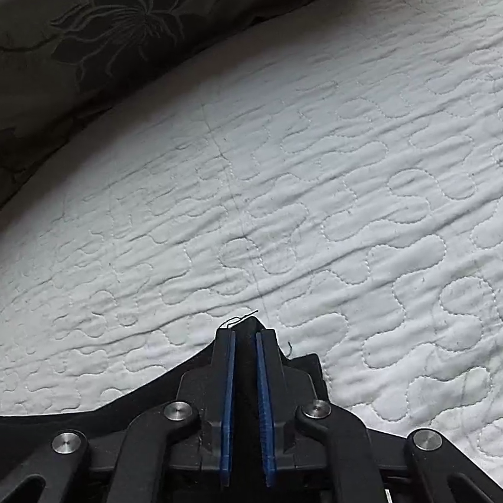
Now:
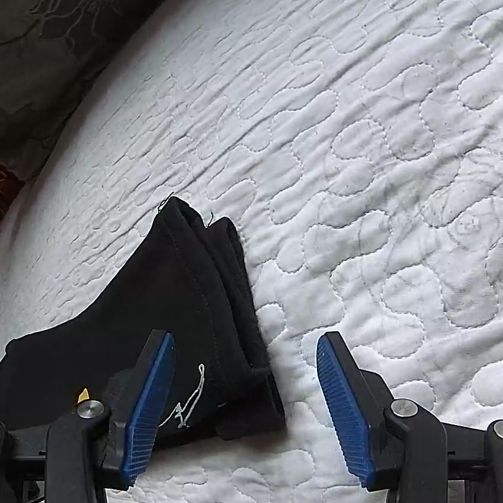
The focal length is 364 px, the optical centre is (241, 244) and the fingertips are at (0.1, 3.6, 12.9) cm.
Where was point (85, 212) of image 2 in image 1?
[80, 288]
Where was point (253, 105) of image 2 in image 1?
[343, 227]
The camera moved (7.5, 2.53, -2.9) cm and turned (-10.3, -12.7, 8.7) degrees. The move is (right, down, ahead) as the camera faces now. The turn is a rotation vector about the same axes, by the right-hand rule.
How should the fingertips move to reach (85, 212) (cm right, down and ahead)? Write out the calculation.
Match in image 1: (80, 288)
Lens distortion: noticeable, but triangulation still works here
Without the rotation = (80, 288) rotated by (10.3, 12.7, -8.7) degrees = (173, 238)
Parallax in x = 173 - 85 = 88 px
Pixels from centre = 173 - 241 = -68 px
Depth = (focal length * move right - pixels from centre * move ahead) / parallax = (364 * 7.5 - (-68) * (-2.9)) / 88 = (2730 - 197.2) / 88 = 2532.8 / 88 = 28.8 cm
Right of the camera ≈ -13.2 cm
Down from the camera ≈ -2.7 cm
Offset = (right, down, depth) - fingertips = (-13.2, -2.7, 28.8) - (0.1, 3.6, 12.9) = (-13.3, -6.3, 15.9) cm
Between the fingers? no
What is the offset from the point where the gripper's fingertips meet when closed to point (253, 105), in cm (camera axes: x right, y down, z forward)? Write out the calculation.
Match in image 1: (343, 227)
Lens distortion: small
Without the rotation = (343, 227) rotated by (10.3, 12.7, -8.7) degrees = (432, 131)
Parallax in x = 432 - 253 = 179 px
Pixels from centre = 432 - 241 = 191 px
Depth = (focal length * move right - pixels from centre * move ahead) / parallax = (364 * 7.5 - 191 * (-2.9)) / 179 = (2730 - (-553.9)) / 179 = 3283.9 / 179 = 18.3 cm
Right of the camera ≈ 0.6 cm
Down from the camera ≈ -7.4 cm
Offset = (right, down, depth) - fingertips = (0.6, -7.4, 18.3) - (0.1, 3.6, 12.9) = (0.5, -11.0, 5.4) cm
Between the fingers? no
